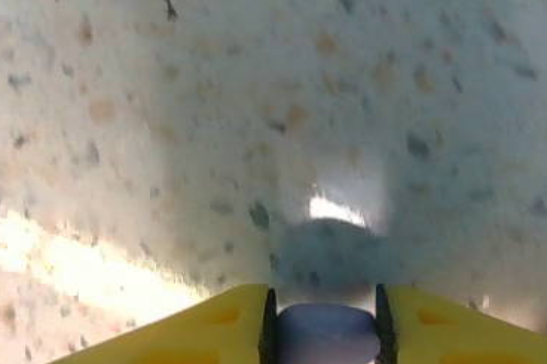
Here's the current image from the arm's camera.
**Question:** Give the depth of the lilac earbud relative to the camera. No need to be exact.
**Answer:** 84 millimeters

